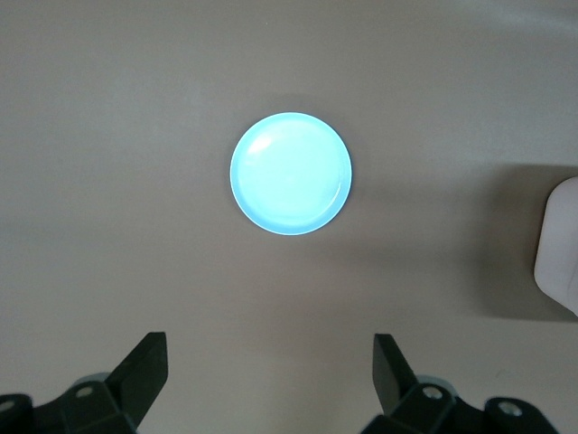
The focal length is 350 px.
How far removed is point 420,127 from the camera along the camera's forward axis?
1.758ft

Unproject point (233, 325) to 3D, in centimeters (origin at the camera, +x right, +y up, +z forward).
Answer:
(-10.0, -17.8, 59.9)

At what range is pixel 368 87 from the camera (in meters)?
0.53

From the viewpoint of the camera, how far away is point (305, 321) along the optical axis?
1.953 ft

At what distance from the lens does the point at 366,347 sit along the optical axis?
1.975 feet

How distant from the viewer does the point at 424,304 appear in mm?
586

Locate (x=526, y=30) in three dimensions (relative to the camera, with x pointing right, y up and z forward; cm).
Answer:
(34.4, 27.9, 50.8)

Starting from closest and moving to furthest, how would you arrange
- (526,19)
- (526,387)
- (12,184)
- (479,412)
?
(479,412), (526,19), (12,184), (526,387)

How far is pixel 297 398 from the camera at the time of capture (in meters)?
0.62

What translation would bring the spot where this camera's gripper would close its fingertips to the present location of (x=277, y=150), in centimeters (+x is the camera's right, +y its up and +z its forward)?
(-1.2, 17.1, 37.6)

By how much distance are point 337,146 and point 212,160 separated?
0.640 feet

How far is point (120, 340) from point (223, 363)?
7.26 inches

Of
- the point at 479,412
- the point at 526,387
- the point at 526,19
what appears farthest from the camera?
the point at 526,387

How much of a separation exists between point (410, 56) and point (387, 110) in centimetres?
8.4

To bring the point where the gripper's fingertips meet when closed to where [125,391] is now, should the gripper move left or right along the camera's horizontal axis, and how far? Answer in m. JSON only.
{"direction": "left", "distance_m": 0.045}

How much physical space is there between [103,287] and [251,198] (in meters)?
0.30

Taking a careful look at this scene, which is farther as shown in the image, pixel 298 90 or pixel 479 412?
pixel 298 90

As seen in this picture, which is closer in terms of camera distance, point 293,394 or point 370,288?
point 370,288

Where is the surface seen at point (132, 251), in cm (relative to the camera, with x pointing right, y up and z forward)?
(-26.5, -5.1, 58.0)

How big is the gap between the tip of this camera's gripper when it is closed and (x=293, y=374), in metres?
0.49

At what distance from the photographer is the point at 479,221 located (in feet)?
1.84

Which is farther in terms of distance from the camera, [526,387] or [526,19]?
[526,387]

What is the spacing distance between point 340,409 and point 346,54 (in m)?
0.59

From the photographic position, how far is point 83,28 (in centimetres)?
52.0

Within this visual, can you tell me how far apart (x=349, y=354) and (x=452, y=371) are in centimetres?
18.4

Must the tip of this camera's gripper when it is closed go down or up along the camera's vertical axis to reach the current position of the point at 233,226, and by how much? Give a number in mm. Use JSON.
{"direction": "up", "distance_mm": 53}

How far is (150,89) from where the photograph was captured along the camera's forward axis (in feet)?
1.75
